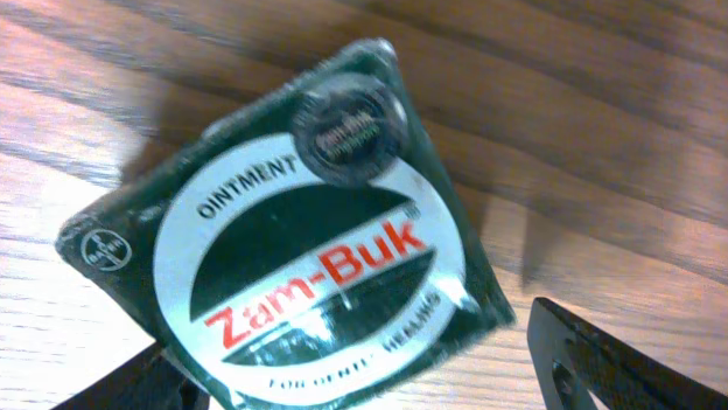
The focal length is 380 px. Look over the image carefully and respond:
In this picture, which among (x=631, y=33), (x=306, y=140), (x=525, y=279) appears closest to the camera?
(x=306, y=140)

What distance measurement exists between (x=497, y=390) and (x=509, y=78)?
0.308 ft

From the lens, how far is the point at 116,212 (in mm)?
62

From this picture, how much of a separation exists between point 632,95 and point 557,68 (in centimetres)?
2.1

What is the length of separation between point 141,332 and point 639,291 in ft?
0.459

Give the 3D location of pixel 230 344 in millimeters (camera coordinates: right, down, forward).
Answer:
(-24, 25, 69)

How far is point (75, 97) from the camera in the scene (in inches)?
2.94

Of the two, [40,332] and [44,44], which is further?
[40,332]

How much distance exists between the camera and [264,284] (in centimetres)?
6.7

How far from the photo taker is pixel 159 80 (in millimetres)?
75

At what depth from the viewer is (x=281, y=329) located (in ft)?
0.227

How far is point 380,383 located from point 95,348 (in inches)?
2.97

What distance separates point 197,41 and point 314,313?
0.057 meters

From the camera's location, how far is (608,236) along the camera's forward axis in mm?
103

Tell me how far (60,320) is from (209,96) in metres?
0.068

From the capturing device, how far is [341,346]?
2.83 inches

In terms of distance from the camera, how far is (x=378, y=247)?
2.69 inches

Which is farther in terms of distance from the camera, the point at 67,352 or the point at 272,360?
the point at 67,352

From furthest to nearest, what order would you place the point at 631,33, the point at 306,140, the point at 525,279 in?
1. the point at 525,279
2. the point at 631,33
3. the point at 306,140

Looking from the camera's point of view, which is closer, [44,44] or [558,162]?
[44,44]

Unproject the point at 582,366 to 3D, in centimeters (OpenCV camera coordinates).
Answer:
(3.8, 2.8, 6.6)

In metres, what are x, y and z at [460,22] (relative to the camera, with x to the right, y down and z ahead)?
(0.020, -0.038, 0.079)

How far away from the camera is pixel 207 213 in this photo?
0.208 feet
